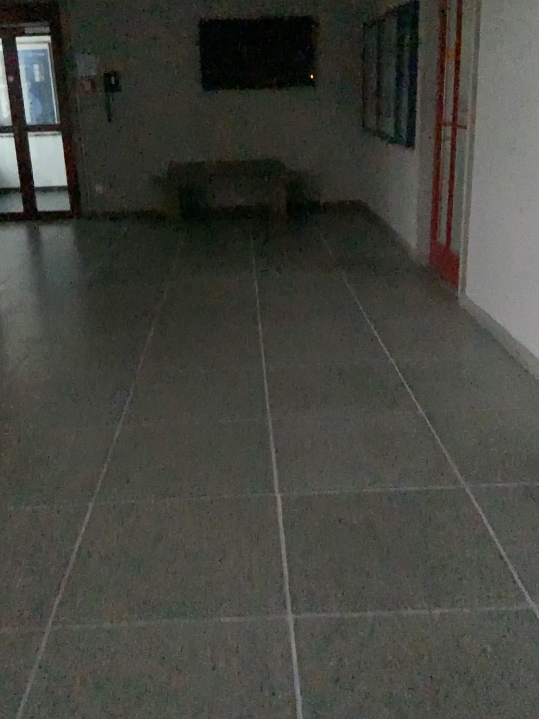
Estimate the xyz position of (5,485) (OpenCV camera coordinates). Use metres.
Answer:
(-1.03, 0.49, 2.99)

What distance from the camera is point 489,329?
4.48m

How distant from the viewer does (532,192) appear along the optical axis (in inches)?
150

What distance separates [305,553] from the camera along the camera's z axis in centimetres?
251

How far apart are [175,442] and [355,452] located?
30.2 inches

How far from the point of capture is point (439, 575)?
2.38 meters

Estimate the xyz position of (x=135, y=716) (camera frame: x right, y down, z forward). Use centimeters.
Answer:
(-32, 86, 189)

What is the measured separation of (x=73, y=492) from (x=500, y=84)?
3119 mm

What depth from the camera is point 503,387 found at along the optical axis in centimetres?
372

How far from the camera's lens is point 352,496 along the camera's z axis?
9.30ft

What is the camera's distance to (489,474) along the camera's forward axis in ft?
9.66

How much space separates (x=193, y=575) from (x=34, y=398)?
5.70 ft

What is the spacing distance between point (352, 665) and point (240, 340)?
265 cm

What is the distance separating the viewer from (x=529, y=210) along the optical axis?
3.87 meters

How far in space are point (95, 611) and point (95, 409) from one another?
150cm

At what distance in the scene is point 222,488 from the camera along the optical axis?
291cm

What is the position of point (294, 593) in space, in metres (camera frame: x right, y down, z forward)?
(0.07, 0.69, 2.32)

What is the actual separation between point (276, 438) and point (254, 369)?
0.82 m
